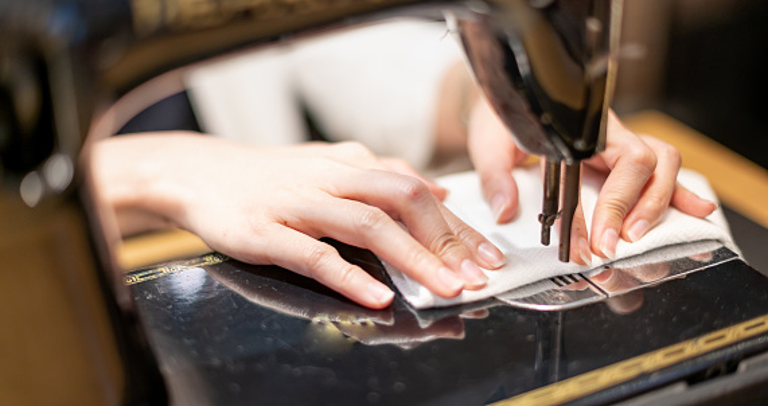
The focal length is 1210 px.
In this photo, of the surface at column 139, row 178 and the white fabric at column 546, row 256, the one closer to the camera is the white fabric at column 546, row 256.
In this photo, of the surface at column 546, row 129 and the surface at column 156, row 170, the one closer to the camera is the surface at column 546, row 129.
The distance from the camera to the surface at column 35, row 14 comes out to 36 centimeters.
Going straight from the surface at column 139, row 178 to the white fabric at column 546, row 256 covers 21 centimeters.
